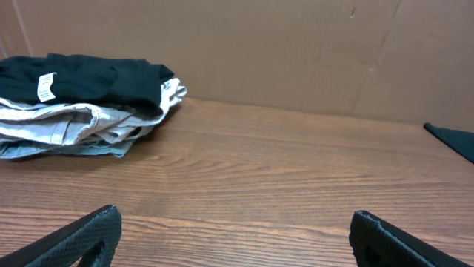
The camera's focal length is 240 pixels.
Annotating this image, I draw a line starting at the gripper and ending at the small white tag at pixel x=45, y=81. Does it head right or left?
left
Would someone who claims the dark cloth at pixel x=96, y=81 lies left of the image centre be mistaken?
no
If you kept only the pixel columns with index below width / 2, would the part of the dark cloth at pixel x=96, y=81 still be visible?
yes
